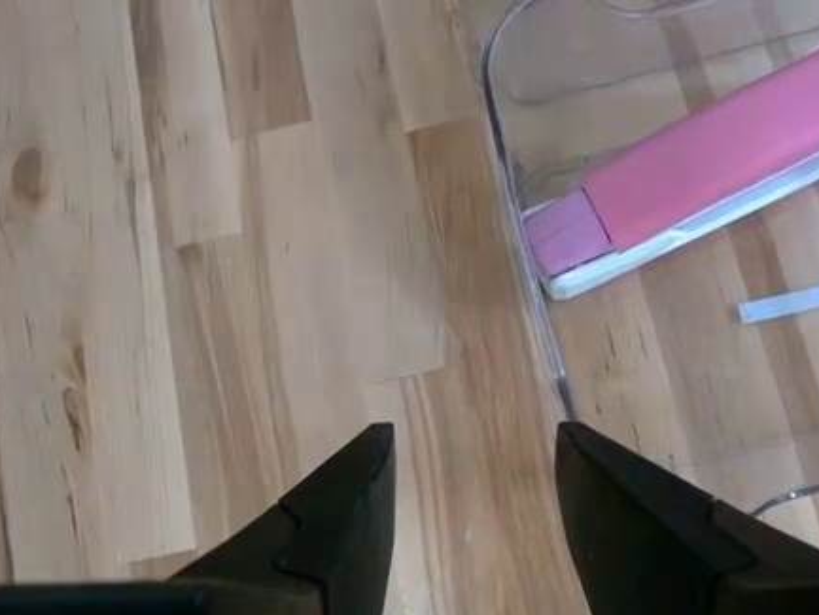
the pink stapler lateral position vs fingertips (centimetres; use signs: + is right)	+11.8
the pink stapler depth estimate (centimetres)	21.2
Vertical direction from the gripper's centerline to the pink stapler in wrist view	up
